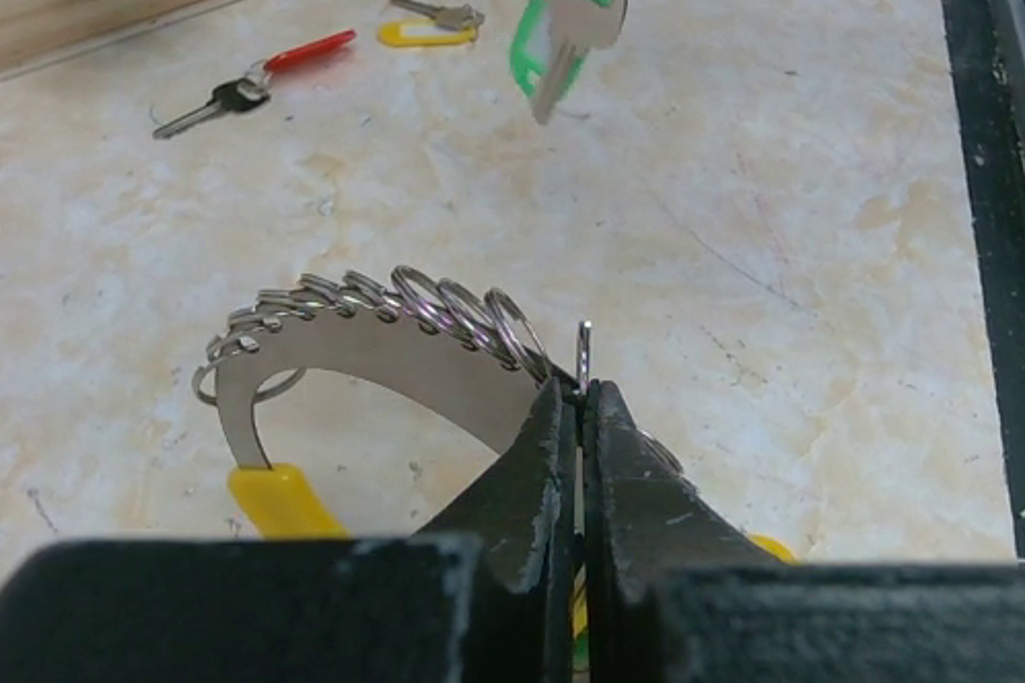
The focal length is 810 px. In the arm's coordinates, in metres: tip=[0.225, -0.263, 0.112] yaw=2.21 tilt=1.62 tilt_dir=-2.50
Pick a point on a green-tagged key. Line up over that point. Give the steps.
Green-tagged key: at (575, 11)
Spot straight below the gripper: (579, 618)
Offset right in the image ~ -0.003 m
Offset up in the image ~ 0.102 m
Image right, in the arm's axes = (cos(yaw), sin(yaw)) = (cos(2.21), sin(2.21)) = (-0.597, 0.803)
Image up, in the arm's axes = (-sin(yaw), cos(yaw)) = (-0.803, -0.597)
Move = offset right * image right + offset up * image up = -0.003 * (-0.597, 0.803) + 0.102 * (-0.803, -0.597) = (-0.080, -0.063) m
Goal = tip + move = (0.225, -0.263) + (-0.080, -0.063) = (0.145, -0.326) m
Distance to move = sqrt((-0.080)**2 + (-0.063)**2) = 0.102 m
Already lined up (within 0.02 m)? 0.102 >= 0.02, so no
